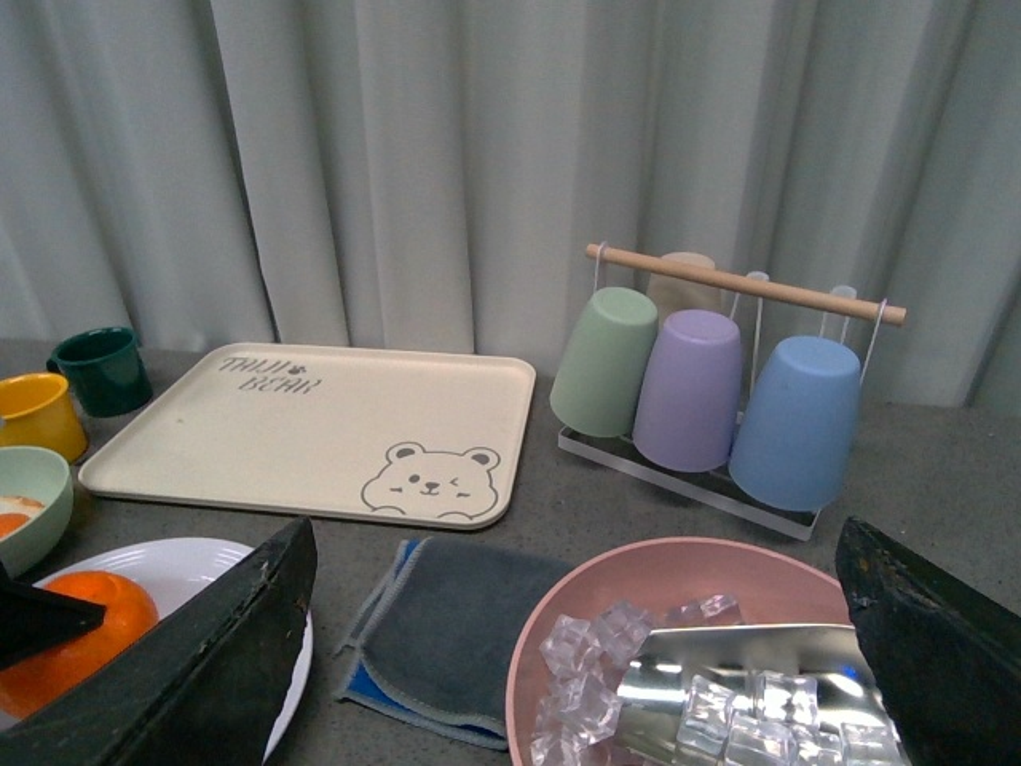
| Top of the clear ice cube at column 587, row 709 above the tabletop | 78 millimetres |
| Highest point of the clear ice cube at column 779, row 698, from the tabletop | 90 millimetres |
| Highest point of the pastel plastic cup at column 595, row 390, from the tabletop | 161 millimetres |
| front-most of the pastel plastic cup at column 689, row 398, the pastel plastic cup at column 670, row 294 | the pastel plastic cup at column 689, row 398 |
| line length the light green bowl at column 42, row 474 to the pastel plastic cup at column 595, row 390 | 455 millimetres |
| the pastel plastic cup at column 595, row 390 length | 121 millimetres |
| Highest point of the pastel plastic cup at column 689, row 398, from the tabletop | 162 millimetres |
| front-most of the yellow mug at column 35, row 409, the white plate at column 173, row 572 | the white plate |
